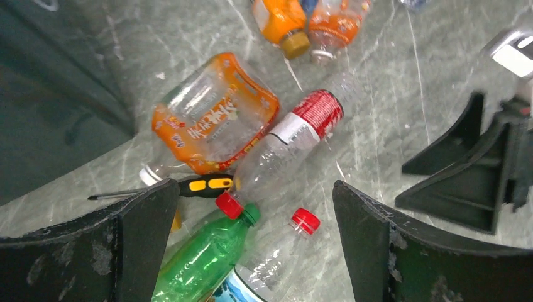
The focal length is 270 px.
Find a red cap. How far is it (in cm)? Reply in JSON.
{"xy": [306, 220], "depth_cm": 30.9}
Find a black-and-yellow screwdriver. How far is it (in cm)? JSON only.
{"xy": [201, 185], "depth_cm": 33.6}
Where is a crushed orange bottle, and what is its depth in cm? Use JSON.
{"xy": [214, 119], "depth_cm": 33.3}
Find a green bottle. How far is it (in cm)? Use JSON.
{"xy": [201, 258], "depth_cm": 29.6}
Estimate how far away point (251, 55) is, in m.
0.404
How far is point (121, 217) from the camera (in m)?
0.092
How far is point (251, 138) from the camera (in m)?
0.329
